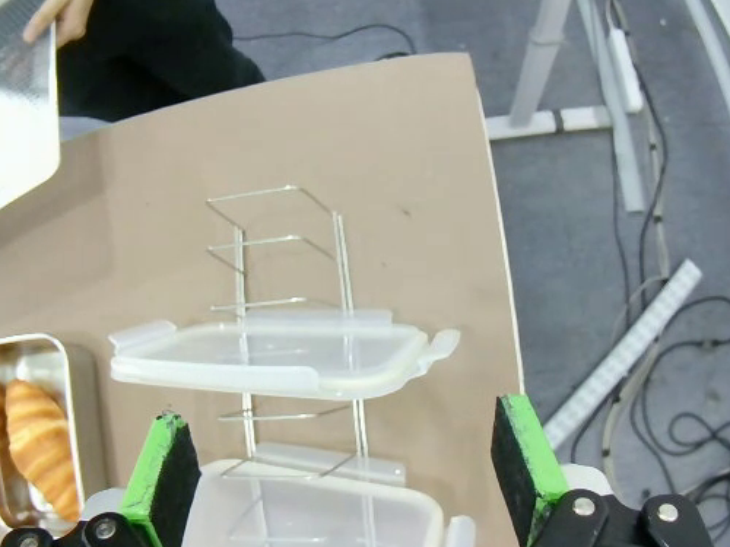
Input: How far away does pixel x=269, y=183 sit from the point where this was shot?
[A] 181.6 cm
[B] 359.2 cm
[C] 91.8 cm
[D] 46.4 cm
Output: D
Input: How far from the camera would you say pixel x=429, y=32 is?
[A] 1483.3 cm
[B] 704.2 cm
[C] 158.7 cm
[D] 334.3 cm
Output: C
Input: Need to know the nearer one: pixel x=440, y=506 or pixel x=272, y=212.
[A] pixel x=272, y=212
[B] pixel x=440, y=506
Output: B
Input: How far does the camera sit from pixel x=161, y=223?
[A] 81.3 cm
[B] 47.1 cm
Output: B
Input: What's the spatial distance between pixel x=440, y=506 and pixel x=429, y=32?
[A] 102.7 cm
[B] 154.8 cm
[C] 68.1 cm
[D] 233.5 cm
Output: B
